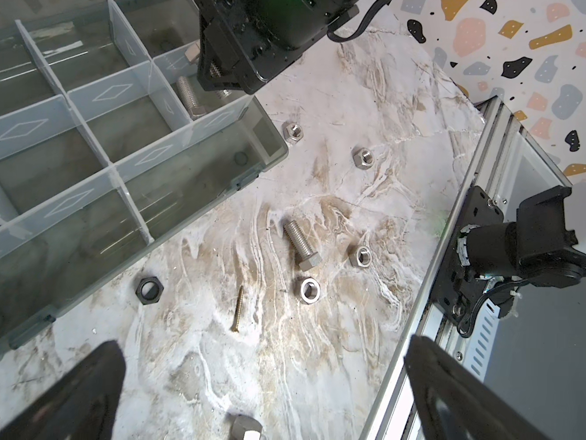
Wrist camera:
To slide the black nut at pixel x=150, y=288 horizontally in the image until it touches the silver bolt at pixel x=311, y=258, which way does the black nut at pixel x=150, y=288 move, left or right?

right

If you tore the picture into two strips with a vertical tear separating the black nut at pixel x=150, y=288 from the silver bolt at pixel x=311, y=258, which strip would the black nut at pixel x=150, y=288 be on, the left or right strip?

left

